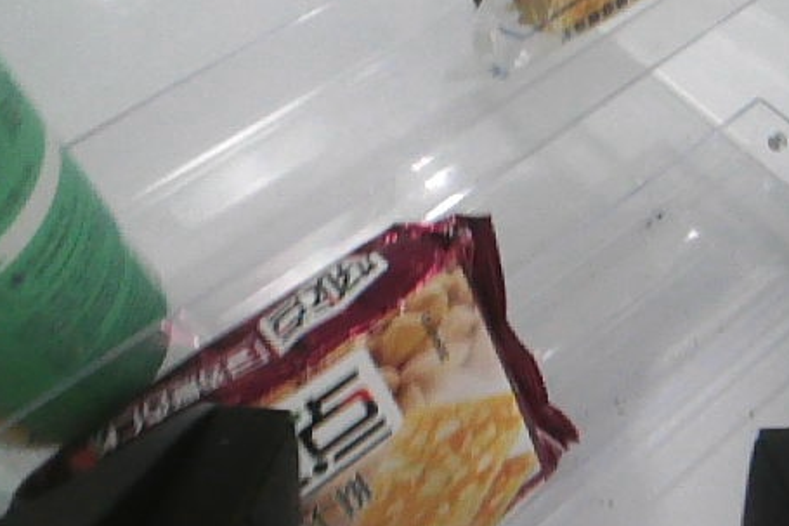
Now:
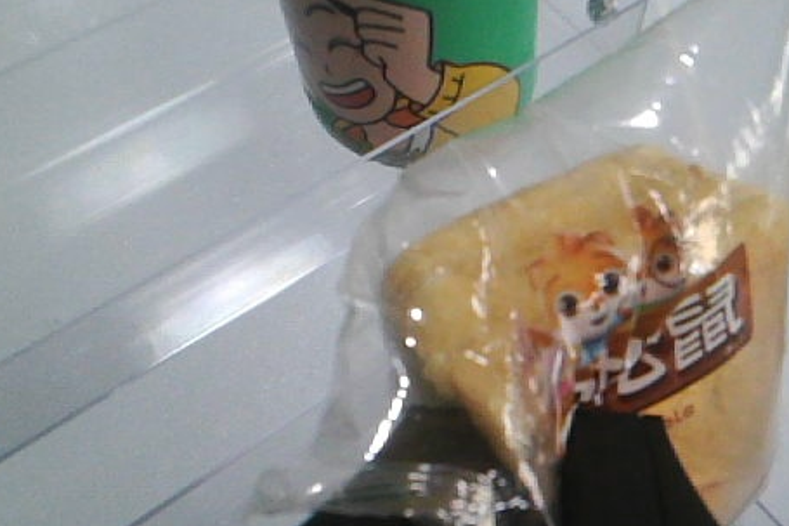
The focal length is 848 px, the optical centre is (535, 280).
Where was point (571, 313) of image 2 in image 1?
out of view
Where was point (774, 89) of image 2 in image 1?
out of view
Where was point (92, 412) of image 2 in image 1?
[194, 122]
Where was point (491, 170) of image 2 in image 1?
out of view
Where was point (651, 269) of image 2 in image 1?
out of view
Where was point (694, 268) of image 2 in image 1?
out of view
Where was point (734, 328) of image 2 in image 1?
out of view
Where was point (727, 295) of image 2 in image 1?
out of view
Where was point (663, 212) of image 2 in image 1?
out of view
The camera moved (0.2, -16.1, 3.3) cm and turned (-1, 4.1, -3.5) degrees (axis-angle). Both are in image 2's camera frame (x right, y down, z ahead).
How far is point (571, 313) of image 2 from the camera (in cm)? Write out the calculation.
Same point in image 1: out of view, so can't triangulate
Depth ~ 12.3 cm
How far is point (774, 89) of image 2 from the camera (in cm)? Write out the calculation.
Same point in image 1: out of view, so can't triangulate
Depth ~ 16.8 cm
